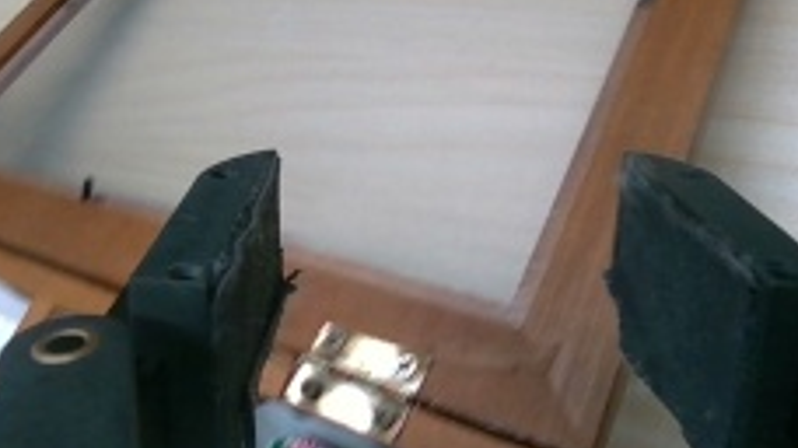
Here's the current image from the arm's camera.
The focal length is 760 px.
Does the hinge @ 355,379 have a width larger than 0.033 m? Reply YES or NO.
NO
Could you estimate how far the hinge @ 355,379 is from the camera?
0.136 m
